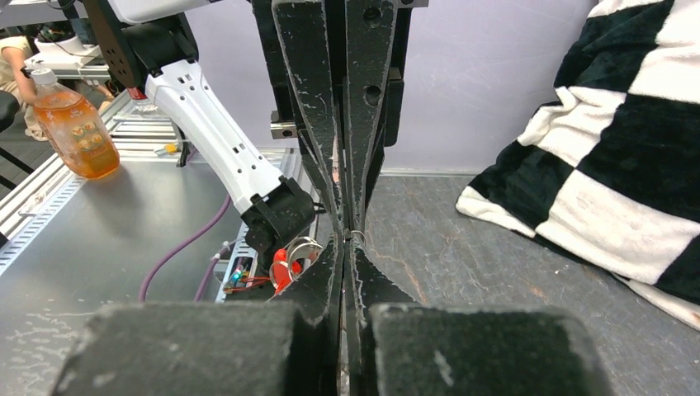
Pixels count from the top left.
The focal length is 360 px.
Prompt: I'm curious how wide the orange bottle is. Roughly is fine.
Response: Roughly 9cm.

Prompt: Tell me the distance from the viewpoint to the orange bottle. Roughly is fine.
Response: 62cm from the camera.

